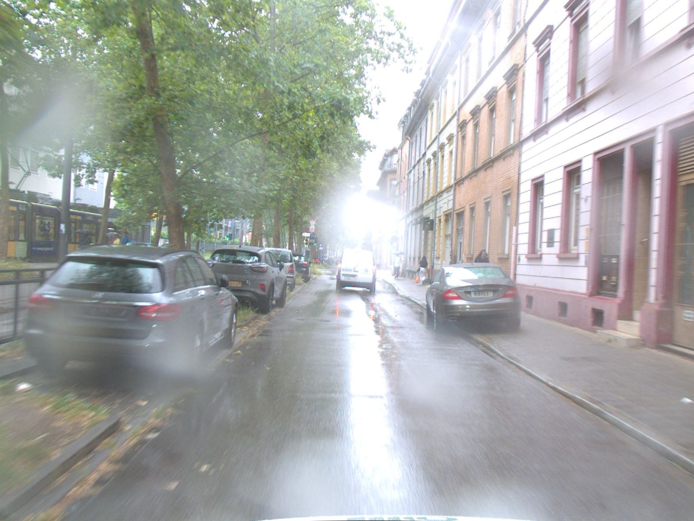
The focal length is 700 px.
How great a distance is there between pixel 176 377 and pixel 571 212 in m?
11.4

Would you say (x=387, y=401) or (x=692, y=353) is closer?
(x=387, y=401)

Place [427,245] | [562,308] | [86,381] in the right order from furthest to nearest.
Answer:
[427,245] > [562,308] > [86,381]

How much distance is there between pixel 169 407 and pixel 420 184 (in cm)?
4168

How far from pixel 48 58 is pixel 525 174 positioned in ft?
51.9

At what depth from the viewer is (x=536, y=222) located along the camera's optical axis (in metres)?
19.1

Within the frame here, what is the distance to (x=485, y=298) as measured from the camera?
14.2 meters

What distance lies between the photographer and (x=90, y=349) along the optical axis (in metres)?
7.21

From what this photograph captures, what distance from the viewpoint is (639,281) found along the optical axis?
12555 millimetres

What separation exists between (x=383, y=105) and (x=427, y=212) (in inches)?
1095

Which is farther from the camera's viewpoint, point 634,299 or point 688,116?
point 634,299

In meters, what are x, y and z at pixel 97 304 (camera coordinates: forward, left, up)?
(7.28, 2.56, -0.43)

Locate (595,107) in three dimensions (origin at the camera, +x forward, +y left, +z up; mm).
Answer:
(14564, -5231, 3065)

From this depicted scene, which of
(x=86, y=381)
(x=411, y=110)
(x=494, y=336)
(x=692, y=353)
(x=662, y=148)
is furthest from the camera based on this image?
(x=411, y=110)

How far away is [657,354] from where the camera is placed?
1044cm

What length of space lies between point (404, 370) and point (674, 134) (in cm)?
575

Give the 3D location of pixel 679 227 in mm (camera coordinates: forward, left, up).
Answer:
(11039, -5316, 497)

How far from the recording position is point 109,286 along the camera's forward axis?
7373mm

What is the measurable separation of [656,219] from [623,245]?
134 centimetres

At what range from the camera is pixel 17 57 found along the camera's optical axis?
6.26 metres

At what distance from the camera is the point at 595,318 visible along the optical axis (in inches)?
545

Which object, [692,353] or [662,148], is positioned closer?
[692,353]

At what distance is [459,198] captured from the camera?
31407 mm
